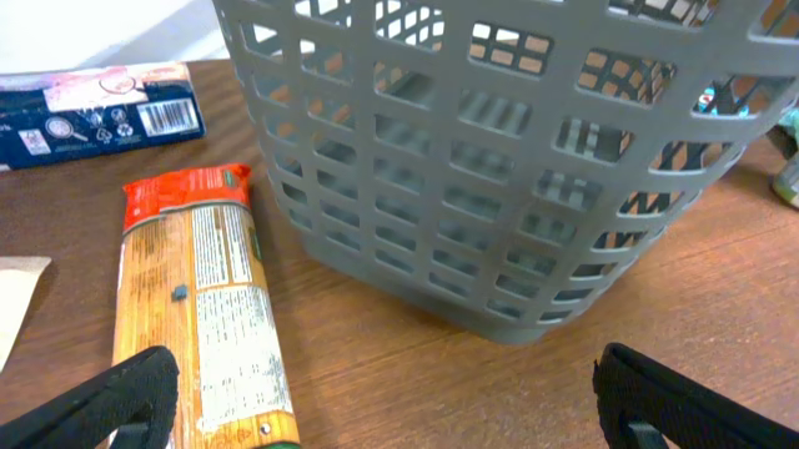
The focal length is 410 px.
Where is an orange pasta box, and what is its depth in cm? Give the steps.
Position in the image: (200, 311)
Opposite edges: (115, 329), (268, 301)
Size in pixels = √((268 - 115)² + (329 - 301)²) = 156 px
Physical size ≈ 8.6 cm
Depth = focal length × physical size / size in pixels = 410 × 8.6 / 156 = 22.6 cm
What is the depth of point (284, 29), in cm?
15.3
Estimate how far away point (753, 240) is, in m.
0.36
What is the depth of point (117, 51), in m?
0.50
